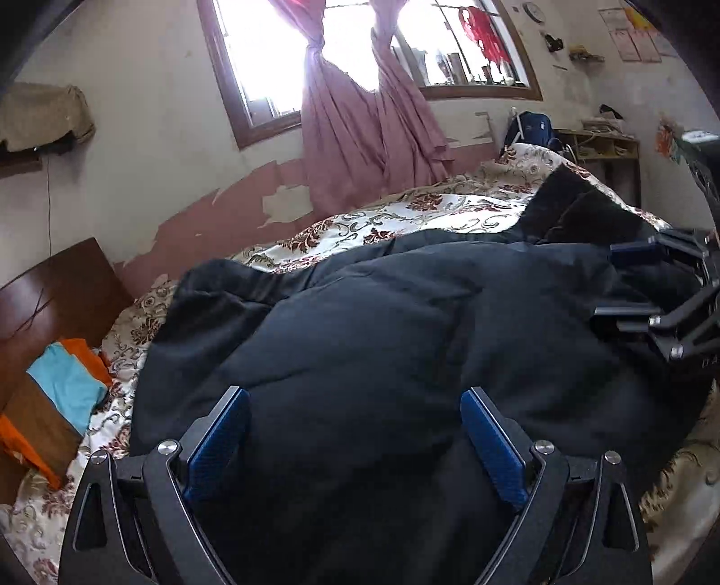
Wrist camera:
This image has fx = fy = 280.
**how far is it the point at (x=431, y=474) to the point at (x=502, y=475)
Use centimetres.**
3.2

**the depth at the point at (x=431, y=474) (centimetres)?**
9.2

**How far apart, point to point, are the point at (x=233, y=303) and the point at (x=203, y=467) (centimetres)?**
13.2

**How far apart are the point at (x=567, y=298) and the point at (x=139, y=269) in real space, point to point (centimetres)?**
156.0

**Quick one: the point at (x=502, y=475) or the point at (x=139, y=269), which is farther out from the camera?**
point at (x=139, y=269)

**Ranking the point at (x=567, y=298) and the point at (x=203, y=467) by distance from the camera, which comes out farther?**
point at (x=567, y=298)

